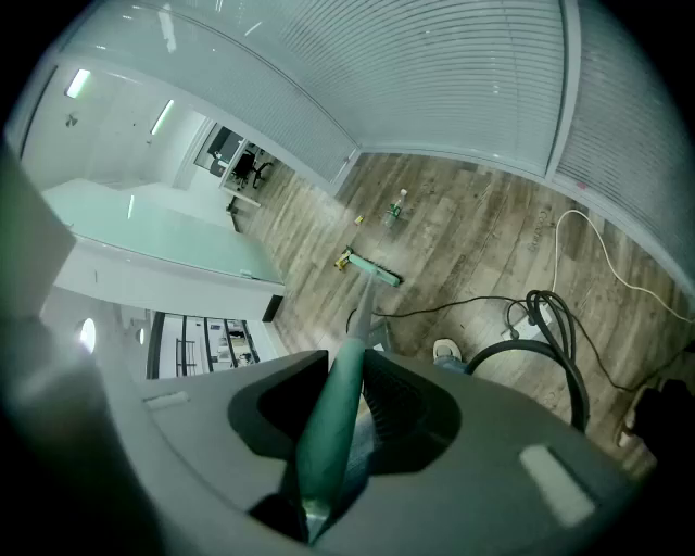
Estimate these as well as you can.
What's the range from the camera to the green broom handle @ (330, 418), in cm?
Estimated at 6.4 centimeters.

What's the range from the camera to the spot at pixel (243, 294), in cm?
Estimated at 116.1 centimeters.

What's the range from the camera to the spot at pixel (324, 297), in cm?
Estimated at 109.1 centimeters.

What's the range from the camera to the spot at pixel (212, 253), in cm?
Estimated at 111.4 centimeters.

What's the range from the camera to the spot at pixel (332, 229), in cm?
Estimated at 118.3 centimeters.

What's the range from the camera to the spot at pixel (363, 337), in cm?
Estimated at 12.3 centimeters.

